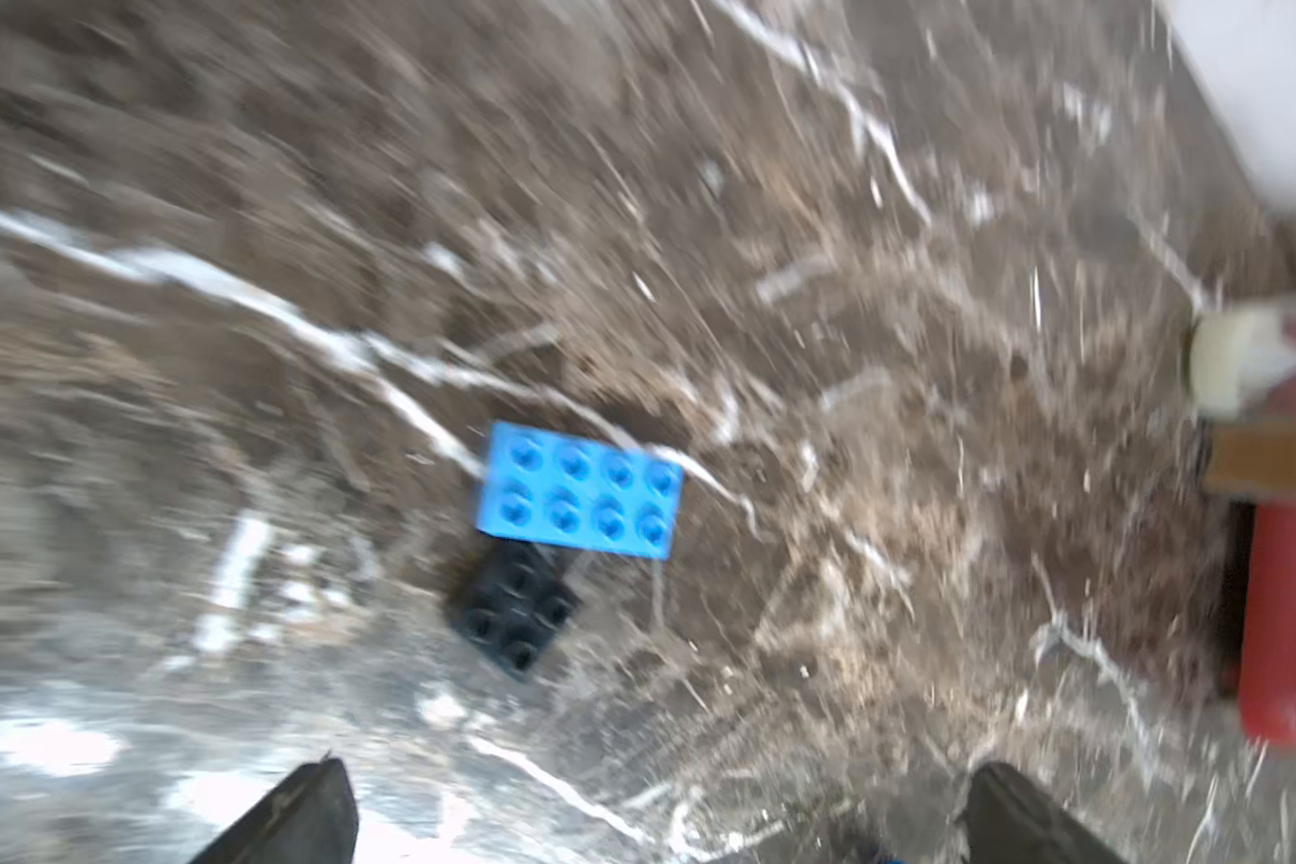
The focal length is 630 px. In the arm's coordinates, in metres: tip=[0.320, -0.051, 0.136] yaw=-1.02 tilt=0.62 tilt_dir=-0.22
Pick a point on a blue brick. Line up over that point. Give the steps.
Blue brick: pixel (569, 491)
Where the gripper would land: (489, 598)
Error right in the picture ≈ 0.025 m
Error up in the picture ≈ 0.031 m
Picture right, in the arm's axes = (cos(yaw), sin(yaw)) = (cos(-1.02), sin(-1.02)) = (0.523, -0.852)
Picture up, in the arm's axes = (-sin(yaw), cos(yaw)) = (0.852, 0.523)
Move = error right · picture right + error up · picture up = 0.025 · (0.523, -0.852) + 0.031 · (0.852, 0.523) = (0.039, -0.005) m
New position = tip + move = (0.320, -0.051) + (0.039, -0.005) = (0.359, -0.056) m
Length of the move = √(0.039² + (-0.005)²) = 0.039 m
Lined up before moving (within 0.02 m)? 0.039 ≥ 0.02, so no
